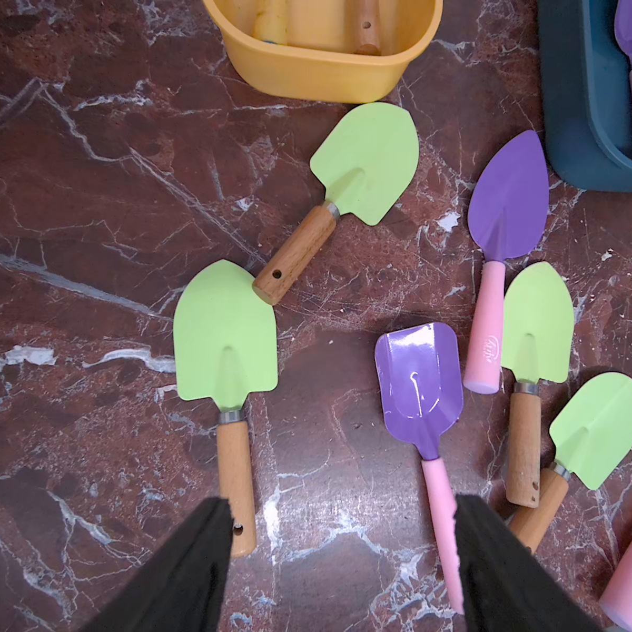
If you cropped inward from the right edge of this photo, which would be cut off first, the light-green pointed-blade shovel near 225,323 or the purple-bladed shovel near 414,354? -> the purple-bladed shovel
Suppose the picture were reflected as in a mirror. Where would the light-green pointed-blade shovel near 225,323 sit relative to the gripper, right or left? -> right
